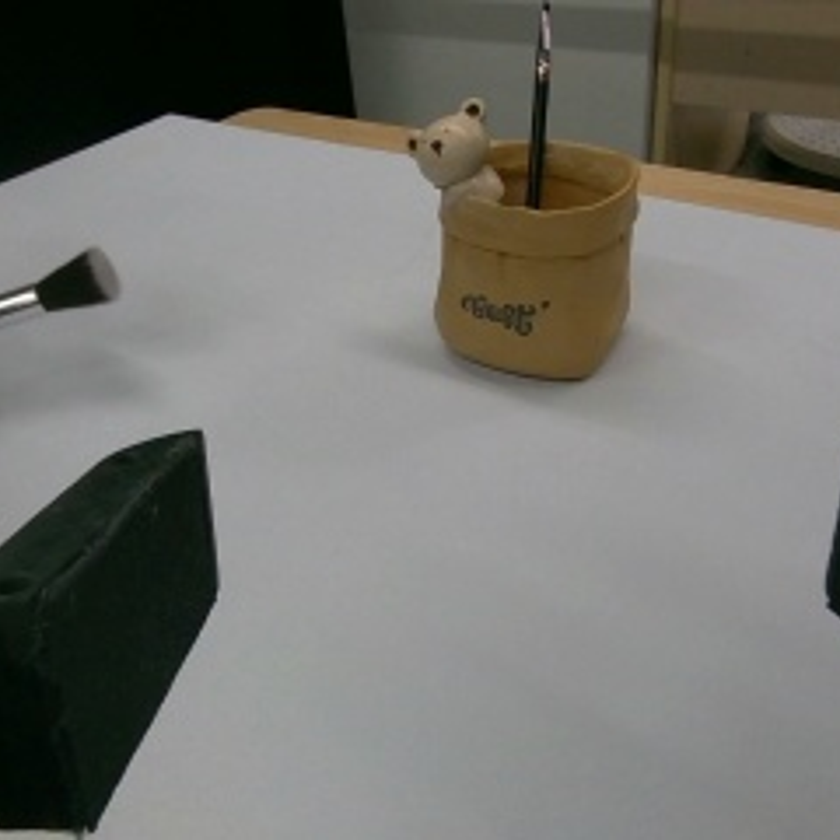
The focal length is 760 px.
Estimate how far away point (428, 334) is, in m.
0.356
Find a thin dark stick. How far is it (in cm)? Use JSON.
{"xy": [540, 148], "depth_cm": 31.5}
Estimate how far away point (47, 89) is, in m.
1.322
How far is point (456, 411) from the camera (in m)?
0.311
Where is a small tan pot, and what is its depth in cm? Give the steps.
Pixel: (533, 264)
Endpoints: (443, 252), (628, 266)
Size in pixels = √((628 − 443)² + (266 − 252)²) = 186 px
True size ≈ 7.3 cm
Depth = focal length × true size / size in pixels = 760 × 7.3 / 186 = 29.8 cm
